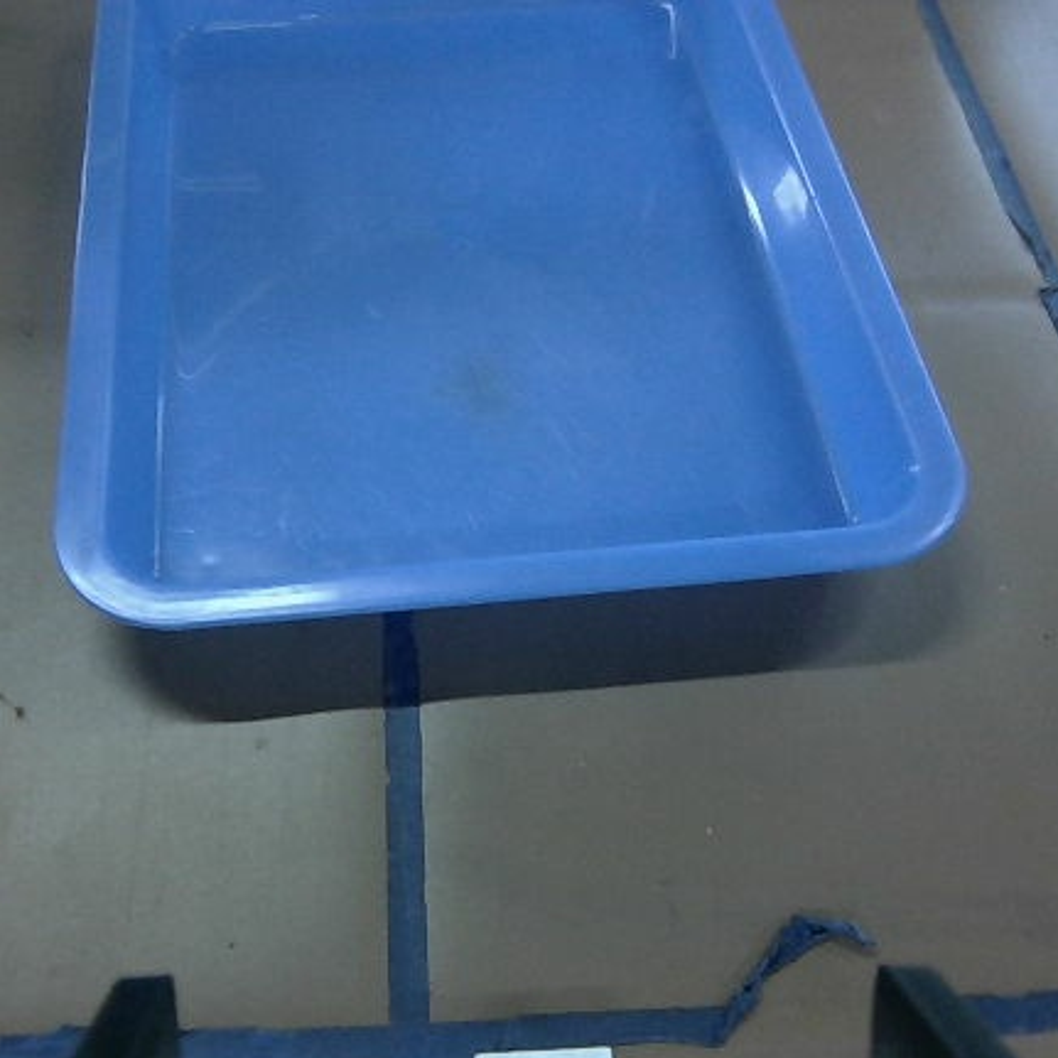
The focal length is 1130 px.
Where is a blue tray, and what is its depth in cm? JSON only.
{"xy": [474, 300], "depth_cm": 40.7}
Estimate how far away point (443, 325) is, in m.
0.401
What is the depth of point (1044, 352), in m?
0.394
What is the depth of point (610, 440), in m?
0.374
